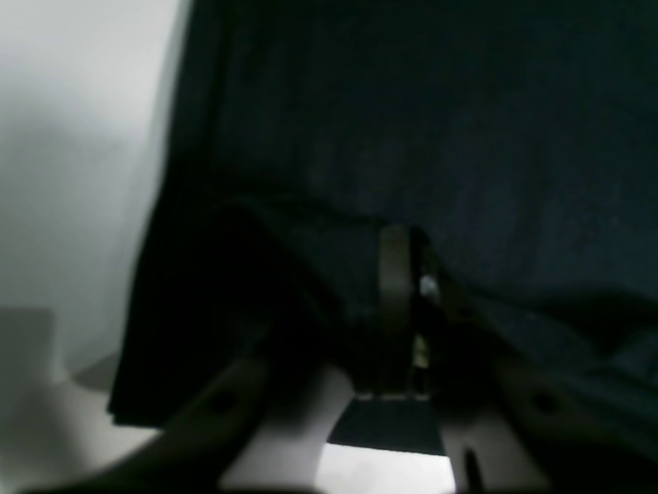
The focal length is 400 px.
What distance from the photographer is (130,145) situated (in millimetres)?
144

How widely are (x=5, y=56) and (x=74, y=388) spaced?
10.6 cm

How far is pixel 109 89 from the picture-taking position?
0.144 metres

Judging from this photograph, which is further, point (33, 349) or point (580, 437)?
point (33, 349)

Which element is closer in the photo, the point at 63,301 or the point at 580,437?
the point at 580,437

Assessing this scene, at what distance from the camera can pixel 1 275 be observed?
5.27 inches

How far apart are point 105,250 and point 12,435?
6.2cm

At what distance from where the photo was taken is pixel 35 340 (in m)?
0.135

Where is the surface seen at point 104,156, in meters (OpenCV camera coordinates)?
(-0.072, -0.029, 0.141)

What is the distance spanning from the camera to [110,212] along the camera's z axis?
5.53 inches

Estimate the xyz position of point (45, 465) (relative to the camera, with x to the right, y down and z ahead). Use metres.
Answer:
(-0.087, 0.068, 0.134)

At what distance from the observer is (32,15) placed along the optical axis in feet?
0.464

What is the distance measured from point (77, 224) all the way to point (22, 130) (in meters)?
0.033

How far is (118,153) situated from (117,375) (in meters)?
0.072

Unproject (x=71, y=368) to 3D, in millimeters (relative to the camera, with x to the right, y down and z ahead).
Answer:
(-79, 38, 136)

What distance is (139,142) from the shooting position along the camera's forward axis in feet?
0.474

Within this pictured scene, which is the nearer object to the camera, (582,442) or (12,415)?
(582,442)

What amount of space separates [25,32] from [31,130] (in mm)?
32

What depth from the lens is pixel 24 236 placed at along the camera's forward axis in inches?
5.34

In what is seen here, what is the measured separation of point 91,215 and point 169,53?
0.204ft

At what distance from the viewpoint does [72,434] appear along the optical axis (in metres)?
0.136
